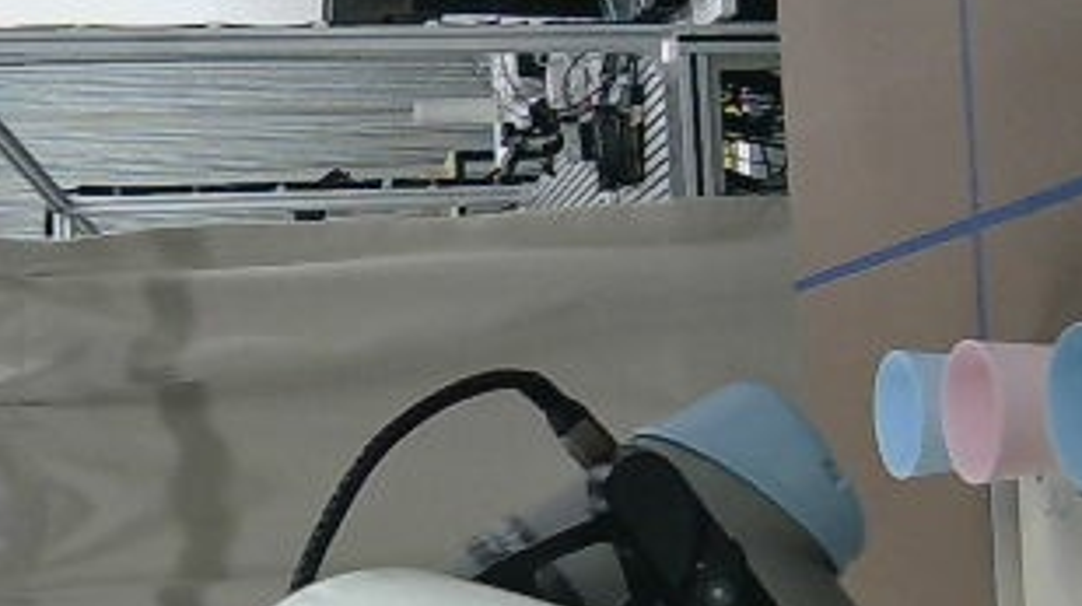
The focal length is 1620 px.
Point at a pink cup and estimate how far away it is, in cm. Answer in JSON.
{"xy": [996, 383], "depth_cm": 81.2}
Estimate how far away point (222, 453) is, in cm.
196.8
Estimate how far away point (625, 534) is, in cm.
42.9
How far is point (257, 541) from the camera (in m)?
1.97
